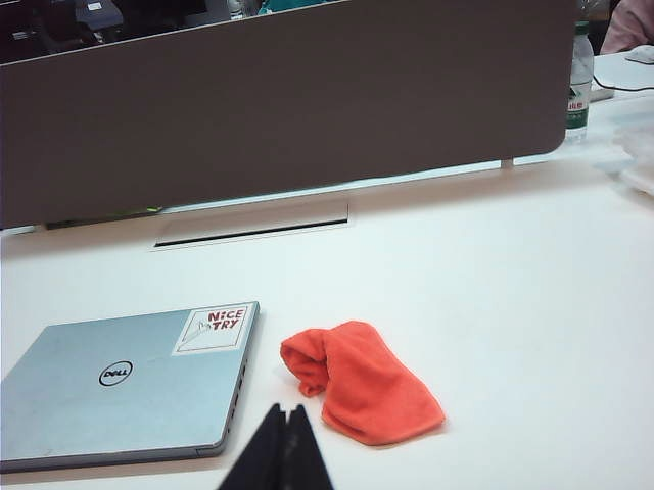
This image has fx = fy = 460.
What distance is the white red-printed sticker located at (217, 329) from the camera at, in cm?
61.4 centimetres
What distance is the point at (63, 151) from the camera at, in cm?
90.9 centimetres
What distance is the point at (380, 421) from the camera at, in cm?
46.5 centimetres
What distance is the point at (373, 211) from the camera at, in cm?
85.7 centimetres
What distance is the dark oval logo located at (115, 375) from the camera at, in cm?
57.2 centimetres
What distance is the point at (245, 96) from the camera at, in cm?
83.5 centimetres
